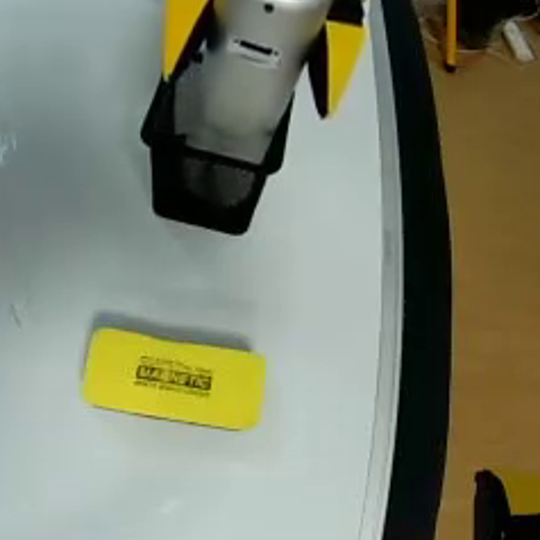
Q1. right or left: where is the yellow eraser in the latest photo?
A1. left

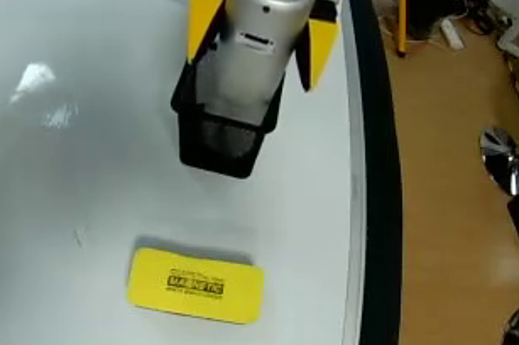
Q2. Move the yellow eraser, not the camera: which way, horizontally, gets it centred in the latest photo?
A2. right

